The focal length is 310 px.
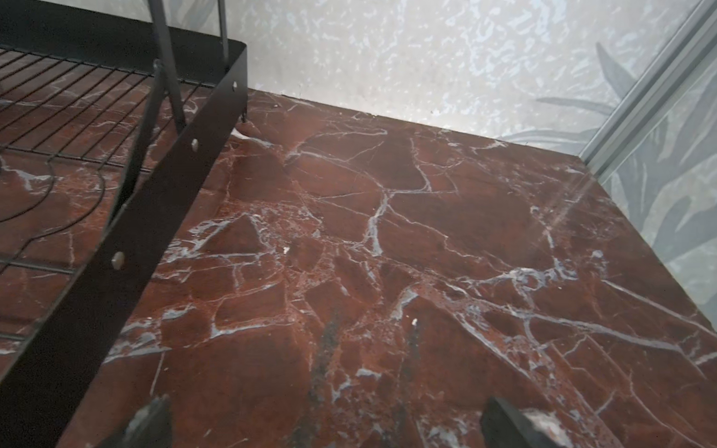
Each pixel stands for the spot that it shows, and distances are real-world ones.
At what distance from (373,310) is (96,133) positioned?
297 millimetres

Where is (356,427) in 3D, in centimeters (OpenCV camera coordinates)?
(-0.2, 10.0, 16.2)

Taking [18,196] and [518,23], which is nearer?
[18,196]

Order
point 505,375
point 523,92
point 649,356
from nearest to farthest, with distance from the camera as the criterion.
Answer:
1. point 505,375
2. point 649,356
3. point 523,92

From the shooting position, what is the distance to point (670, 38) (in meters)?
0.40

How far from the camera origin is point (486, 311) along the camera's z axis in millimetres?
237

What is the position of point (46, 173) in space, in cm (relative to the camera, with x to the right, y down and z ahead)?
(-25.2, -3.8, 22.5)

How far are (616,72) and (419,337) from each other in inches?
16.50

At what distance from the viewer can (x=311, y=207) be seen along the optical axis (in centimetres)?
26.8

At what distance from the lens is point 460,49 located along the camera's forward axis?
406mm

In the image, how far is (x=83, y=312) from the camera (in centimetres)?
11.5

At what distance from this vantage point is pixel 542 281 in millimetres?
272

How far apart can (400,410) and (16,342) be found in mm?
212

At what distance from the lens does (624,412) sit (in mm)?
209

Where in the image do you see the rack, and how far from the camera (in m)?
(141, 213), 0.149 m

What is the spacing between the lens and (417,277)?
243mm

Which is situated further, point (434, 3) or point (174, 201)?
point (434, 3)

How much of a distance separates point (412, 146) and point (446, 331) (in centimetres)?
22.3
